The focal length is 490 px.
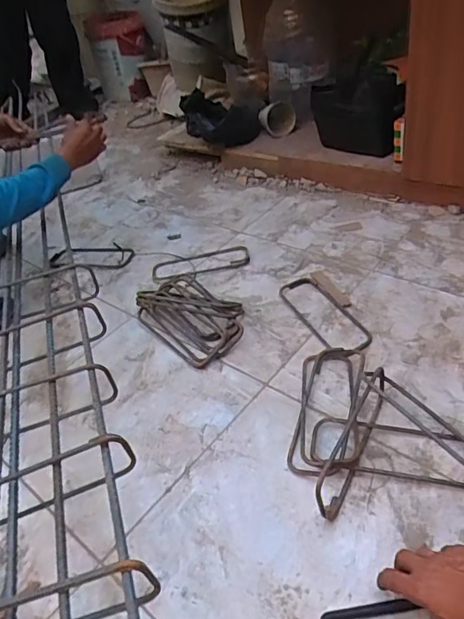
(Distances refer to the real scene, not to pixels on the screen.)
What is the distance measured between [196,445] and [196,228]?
2.272 feet

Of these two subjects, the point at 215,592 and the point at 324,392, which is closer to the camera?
the point at 215,592

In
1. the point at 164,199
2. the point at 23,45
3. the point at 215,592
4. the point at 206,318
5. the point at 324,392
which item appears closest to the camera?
the point at 215,592

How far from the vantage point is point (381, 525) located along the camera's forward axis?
679 mm

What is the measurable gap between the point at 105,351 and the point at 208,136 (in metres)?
0.818

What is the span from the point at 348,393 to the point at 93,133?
769 mm

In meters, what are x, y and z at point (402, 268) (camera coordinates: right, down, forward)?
(0.384, -0.092, 1.096)

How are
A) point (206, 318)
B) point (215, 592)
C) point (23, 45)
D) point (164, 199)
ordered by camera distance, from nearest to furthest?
point (215, 592) → point (206, 318) → point (164, 199) → point (23, 45)

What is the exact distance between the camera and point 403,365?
0.887 metres

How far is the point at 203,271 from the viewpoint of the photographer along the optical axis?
3.926 ft

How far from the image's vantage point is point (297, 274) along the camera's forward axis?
1.131 metres

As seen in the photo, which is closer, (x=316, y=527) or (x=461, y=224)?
(x=316, y=527)

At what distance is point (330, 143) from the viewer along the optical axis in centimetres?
135.6

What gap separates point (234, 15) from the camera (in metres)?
1.475

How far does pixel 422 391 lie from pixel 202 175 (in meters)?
1.005

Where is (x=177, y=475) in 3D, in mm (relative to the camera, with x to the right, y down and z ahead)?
(-90, 271, 798)

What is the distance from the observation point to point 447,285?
1.023 m

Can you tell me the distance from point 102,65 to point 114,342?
1.573 meters

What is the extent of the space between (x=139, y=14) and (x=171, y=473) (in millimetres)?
1897

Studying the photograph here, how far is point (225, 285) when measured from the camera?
1.148m

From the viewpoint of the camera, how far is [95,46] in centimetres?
207.3

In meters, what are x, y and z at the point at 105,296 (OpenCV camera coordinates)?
(-0.316, -0.032, 1.212)

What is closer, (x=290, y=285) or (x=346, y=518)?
(x=346, y=518)
